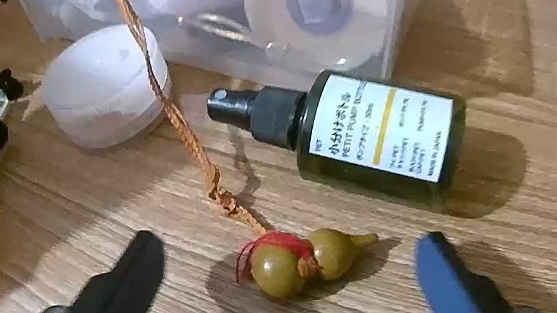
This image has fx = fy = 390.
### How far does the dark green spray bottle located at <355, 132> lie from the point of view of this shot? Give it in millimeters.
about 118 mm

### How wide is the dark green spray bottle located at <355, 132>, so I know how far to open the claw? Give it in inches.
about 1.4 in

